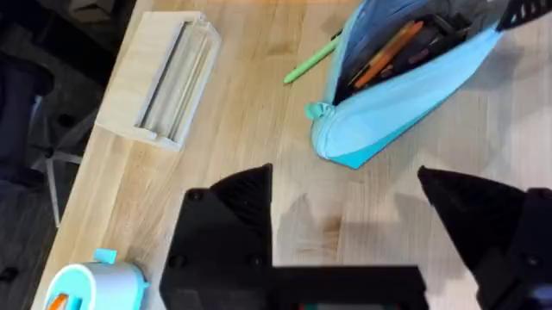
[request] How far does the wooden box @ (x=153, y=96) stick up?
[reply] 6.3 centimetres
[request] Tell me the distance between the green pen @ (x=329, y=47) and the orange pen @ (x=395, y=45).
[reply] 8.4 centimetres
